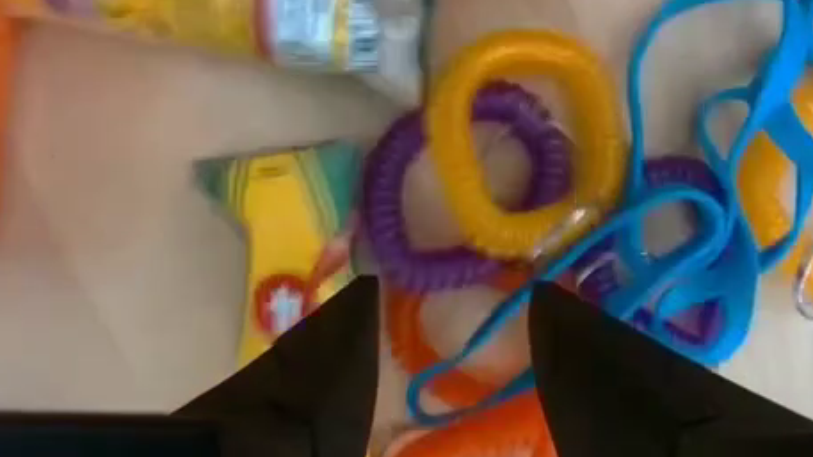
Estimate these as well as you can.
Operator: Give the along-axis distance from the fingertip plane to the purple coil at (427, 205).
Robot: The purple coil at (427, 205) is 1.8 inches ahead.
